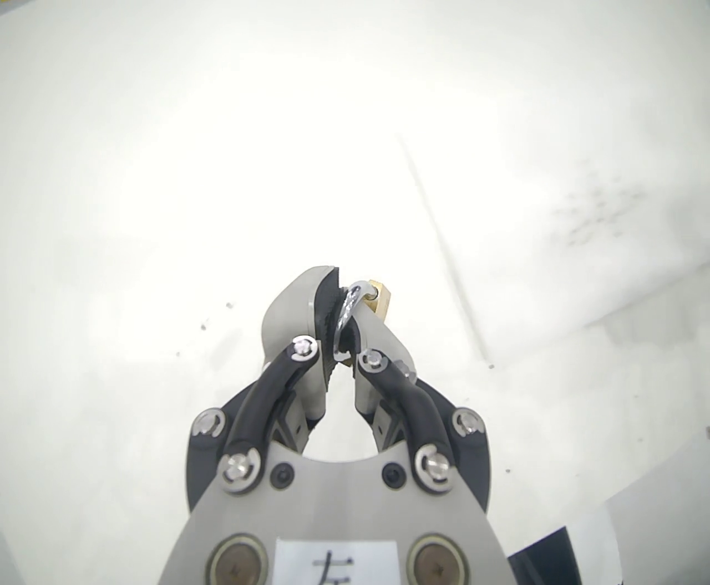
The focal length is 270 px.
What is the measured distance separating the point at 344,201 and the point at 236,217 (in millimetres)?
81

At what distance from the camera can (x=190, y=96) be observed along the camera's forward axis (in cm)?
19.6

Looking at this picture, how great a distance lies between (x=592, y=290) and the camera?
0.21 meters

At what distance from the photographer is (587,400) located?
0.21 metres

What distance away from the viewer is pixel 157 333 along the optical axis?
0.18m

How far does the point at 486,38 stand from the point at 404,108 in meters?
0.12

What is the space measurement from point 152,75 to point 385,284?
247mm

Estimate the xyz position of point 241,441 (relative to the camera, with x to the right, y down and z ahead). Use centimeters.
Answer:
(-2.6, 3.7, 6.5)

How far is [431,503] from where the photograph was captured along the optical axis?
5.5 centimetres

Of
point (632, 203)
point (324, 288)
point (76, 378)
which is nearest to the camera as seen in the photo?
point (324, 288)

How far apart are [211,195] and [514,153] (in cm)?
24.6

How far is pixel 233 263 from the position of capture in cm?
19.0

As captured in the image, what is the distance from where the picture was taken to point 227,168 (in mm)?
194

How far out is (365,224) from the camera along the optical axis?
7.89 inches

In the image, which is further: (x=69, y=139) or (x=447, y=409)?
(x=69, y=139)

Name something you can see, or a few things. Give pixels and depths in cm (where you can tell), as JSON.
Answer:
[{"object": "white counter", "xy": [165, 165], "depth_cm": 19.0}, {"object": "small brass padlock", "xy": [383, 299]}]

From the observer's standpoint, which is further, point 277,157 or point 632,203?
point 632,203

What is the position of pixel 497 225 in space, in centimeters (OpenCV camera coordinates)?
(12.3, -5.4, 20.9)
